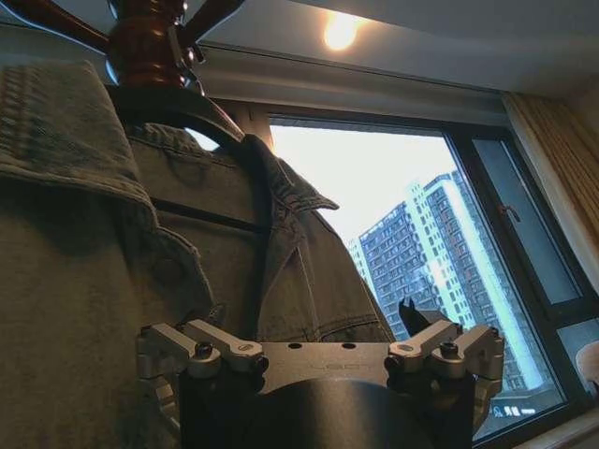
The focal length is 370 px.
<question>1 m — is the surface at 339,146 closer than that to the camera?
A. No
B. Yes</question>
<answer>A</answer>
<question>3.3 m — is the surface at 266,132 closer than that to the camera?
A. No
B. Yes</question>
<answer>B</answer>
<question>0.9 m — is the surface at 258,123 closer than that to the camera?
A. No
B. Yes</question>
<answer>A</answer>
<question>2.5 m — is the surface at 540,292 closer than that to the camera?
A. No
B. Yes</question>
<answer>B</answer>
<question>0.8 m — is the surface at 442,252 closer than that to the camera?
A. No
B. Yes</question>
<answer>A</answer>
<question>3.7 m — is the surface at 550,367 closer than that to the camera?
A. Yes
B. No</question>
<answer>A</answer>
